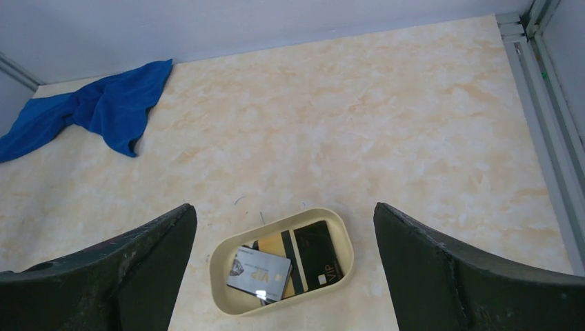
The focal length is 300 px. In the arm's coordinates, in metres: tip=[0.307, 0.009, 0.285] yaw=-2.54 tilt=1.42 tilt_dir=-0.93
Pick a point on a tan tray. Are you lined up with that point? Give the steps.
Tan tray: at (238, 303)
Going straight down, the gripper lands at: (345, 291)
Offset right in the picture ≈ -0.147 m
Offset up in the picture ≈ -0.009 m
Picture right, in the arm's axes = (cos(yaw), sin(yaw)) = (cos(-2.54), sin(-2.54)) = (-0.824, -0.566)
Picture up, in the arm's axes = (-sin(yaw), cos(yaw)) = (0.566, -0.824)
Move = offset right * picture right + offset up * picture up = -0.147 * (-0.824, -0.566) + (-0.009) * (0.566, -0.824) = (0.116, 0.091) m
Target = tip + move = (0.307, 0.009) + (0.116, 0.091) = (0.423, 0.100) m
Length of the move = sqrt(0.116^2 + 0.091^2) = 0.147 m
Lined up (within 0.02 m)? 0.147 >= 0.02, so no
